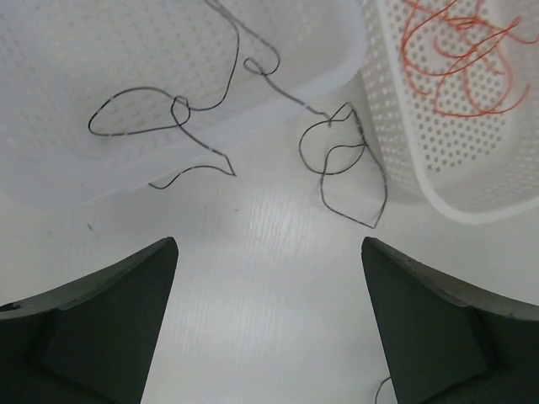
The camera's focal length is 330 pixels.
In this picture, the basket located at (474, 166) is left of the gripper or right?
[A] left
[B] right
B
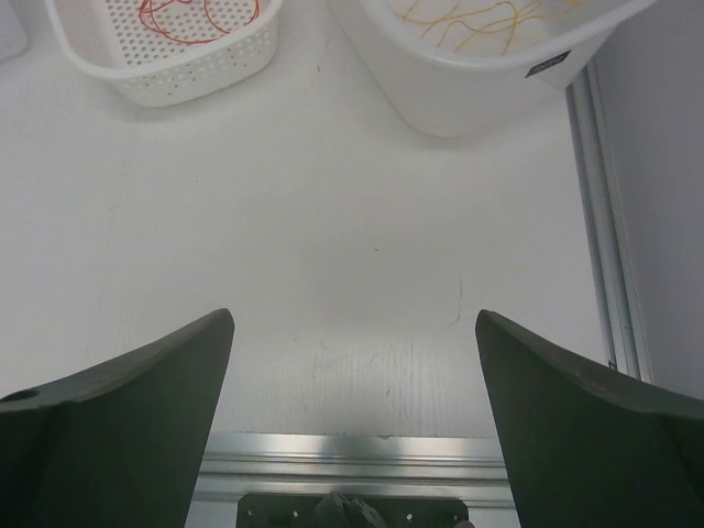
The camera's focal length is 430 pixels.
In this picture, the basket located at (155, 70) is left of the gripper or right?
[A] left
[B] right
A
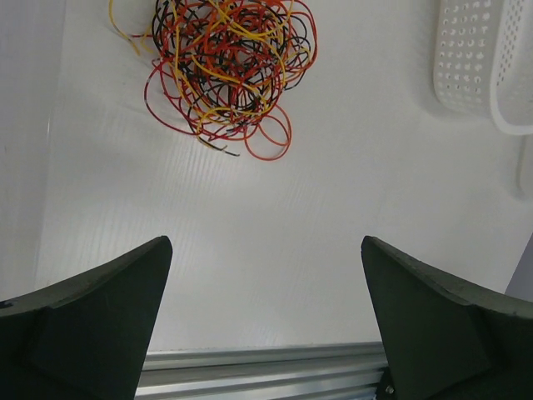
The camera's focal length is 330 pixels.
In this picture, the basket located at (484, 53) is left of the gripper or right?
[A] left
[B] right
B
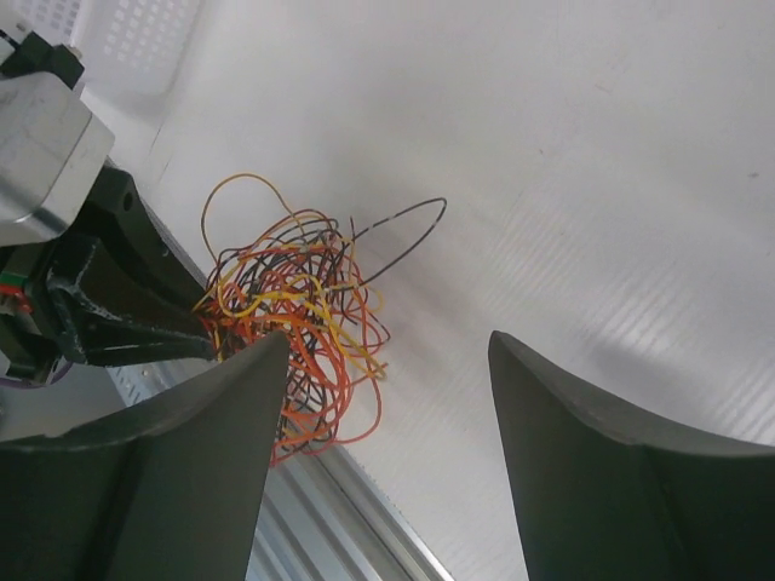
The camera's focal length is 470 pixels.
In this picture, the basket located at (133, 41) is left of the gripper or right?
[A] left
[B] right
A
